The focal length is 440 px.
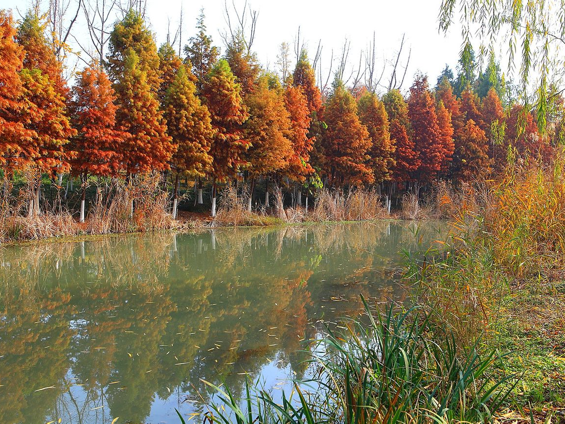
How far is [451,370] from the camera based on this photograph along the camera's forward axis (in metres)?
2.55

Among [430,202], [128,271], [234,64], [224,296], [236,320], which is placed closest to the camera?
[236,320]

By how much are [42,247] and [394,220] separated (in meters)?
15.1

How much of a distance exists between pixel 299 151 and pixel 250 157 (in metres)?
2.77

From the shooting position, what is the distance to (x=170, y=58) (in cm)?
1673

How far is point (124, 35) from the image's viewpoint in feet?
49.3

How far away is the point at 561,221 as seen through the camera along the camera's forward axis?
231 inches

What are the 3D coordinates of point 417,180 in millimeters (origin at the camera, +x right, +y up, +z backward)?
(7306, 1711, -24161)

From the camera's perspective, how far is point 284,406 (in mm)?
2141

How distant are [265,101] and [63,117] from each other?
7.58 meters

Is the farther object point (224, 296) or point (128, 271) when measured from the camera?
point (128, 271)

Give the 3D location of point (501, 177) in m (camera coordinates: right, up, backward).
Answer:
(4.32, 0.68, -8.83)

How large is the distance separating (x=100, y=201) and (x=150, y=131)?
280cm

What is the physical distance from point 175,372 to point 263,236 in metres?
9.94

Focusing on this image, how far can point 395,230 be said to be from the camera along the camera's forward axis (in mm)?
16073

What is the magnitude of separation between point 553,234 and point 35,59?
1372cm

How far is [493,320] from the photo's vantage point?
12.1 feet

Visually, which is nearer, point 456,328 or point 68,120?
point 456,328

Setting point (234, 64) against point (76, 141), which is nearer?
point (76, 141)

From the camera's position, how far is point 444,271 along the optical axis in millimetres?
4553

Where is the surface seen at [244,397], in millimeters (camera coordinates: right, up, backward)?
(-269, -1301, -3115)

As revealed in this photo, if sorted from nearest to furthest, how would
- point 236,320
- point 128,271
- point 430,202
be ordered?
point 236,320
point 128,271
point 430,202

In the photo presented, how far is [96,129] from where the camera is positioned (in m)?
12.4
